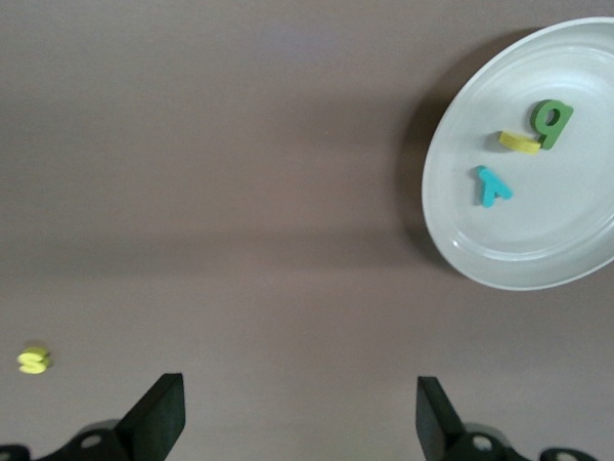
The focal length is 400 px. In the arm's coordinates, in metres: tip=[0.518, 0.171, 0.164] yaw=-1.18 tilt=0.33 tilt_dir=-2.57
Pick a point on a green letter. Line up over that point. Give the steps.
Green letter: at (552, 123)
Spot straight below the gripper: (300, 224)
Error right in the image ≈ 0.184 m
Error up in the image ≈ 0.078 m
Image right, in the arm's axes = (cos(yaw), sin(yaw)) = (cos(-1.18), sin(-1.18)) = (0.381, -0.925)
Image up, in the arm's axes = (-sin(yaw), cos(yaw)) = (0.925, 0.381)
Move = error right × image right + error up × image up = 0.184 × (0.381, -0.925) + 0.078 × (0.925, 0.381) = (0.142, -0.140) m
Goal = tip + move = (0.518, 0.171) + (0.142, -0.140) = (0.660, 0.031) m
Length of the move = √(0.142² + (-0.140)²) = 0.199 m
Already lined up (within 0.02 m)? 0.199 ≥ 0.02, so no
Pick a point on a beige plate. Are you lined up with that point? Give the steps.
Beige plate: at (572, 218)
Spot straight below the gripper: (300, 224)
Error right in the image ≈ 0.225 m
Error up in the image ≈ -0.001 m
Image right, in the arm's axes = (cos(yaw), sin(yaw)) = (cos(-1.18), sin(-1.18)) = (0.381, -0.925)
Image up, in the arm's axes = (-sin(yaw), cos(yaw)) = (0.925, 0.381)
Move = error right × image right + error up × image up = 0.225 × (0.381, -0.925) + (-0.001) × (0.925, 0.381) = (0.085, -0.209) m
Goal = tip + move = (0.518, 0.171) + (0.085, -0.209) = (0.603, -0.038) m
Length of the move = √(0.085² + (-0.209)²) = 0.226 m
Lined up (within 0.02 m)? 0.226 ≥ 0.02, so no
